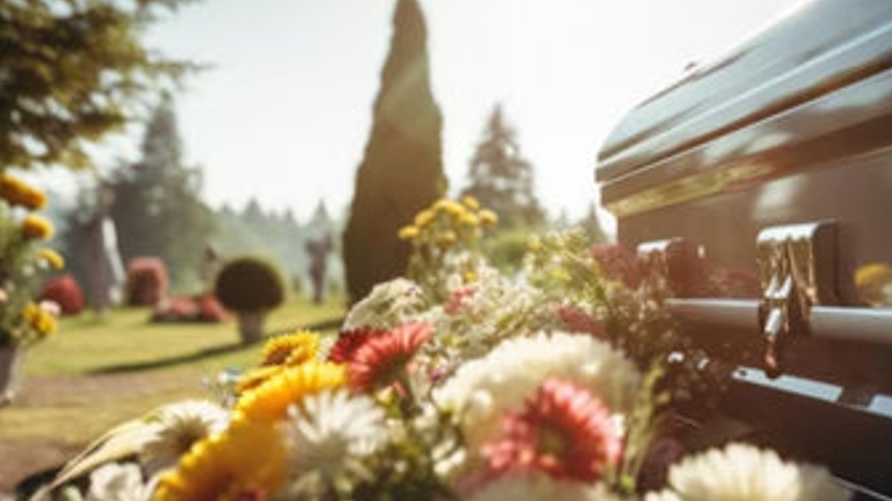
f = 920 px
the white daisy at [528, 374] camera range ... 55.9 cm.
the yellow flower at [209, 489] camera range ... 53.2 cm.
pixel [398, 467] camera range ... 53.6 cm.
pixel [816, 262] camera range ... 69.9 cm.
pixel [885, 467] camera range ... 66.3 cm.
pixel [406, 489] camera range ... 53.1 cm.
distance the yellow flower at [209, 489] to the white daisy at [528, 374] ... 19.6 cm.
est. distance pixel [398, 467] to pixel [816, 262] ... 35.2 cm.
